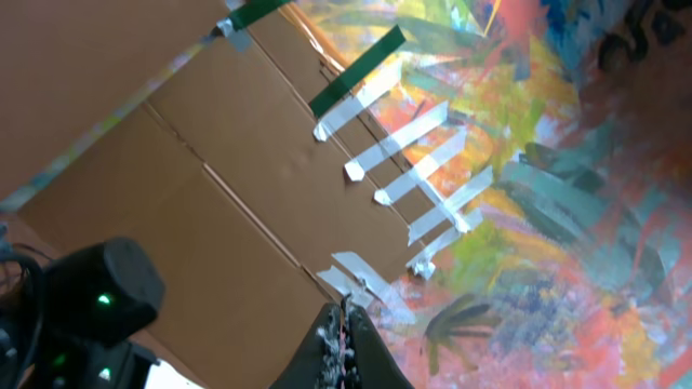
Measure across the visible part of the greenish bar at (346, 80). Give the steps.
Physical span ≈ 31.9 cm
Edge pixels: (313, 111), (400, 32)
Apparent span = √((400 − 313)² + (111 − 32)²) = 118 px
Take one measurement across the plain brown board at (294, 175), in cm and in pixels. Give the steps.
Physical span ≈ 79.9 cm
Edge pixels: (191, 62), (390, 279)
Apparent span = √((390 − 191)² + (279 − 62)²) = 294 px
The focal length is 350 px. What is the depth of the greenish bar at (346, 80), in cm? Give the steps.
Distance = focal length × physical span ÷ apparent span = 350 × 31.9 ÷ 118 = 94.6 cm
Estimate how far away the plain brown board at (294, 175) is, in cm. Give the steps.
Distance = focal length × physical span ÷ apparent span = 350 × 79.9 ÷ 294 = 95.1 cm
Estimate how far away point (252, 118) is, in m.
0.916
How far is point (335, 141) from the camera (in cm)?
95.5
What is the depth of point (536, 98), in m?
1.022
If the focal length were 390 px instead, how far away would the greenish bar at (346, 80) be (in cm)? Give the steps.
Distance = focal length × physical span ÷ apparent span = 390 × 31.9 ÷ 118 = 105.4 cm
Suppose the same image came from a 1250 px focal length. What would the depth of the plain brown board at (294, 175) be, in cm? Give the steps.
Distance = focal length × physical span ÷ apparent span = 1250 × 79.9 ÷ 294 = 339.7 cm
